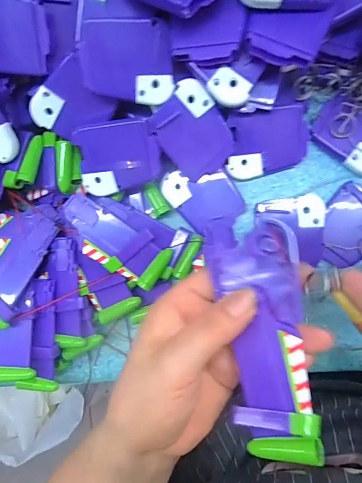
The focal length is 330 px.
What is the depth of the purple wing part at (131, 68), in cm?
22.5
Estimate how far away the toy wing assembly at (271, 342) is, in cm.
18.9
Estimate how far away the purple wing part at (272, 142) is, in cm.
25.8
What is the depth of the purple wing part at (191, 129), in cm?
24.9
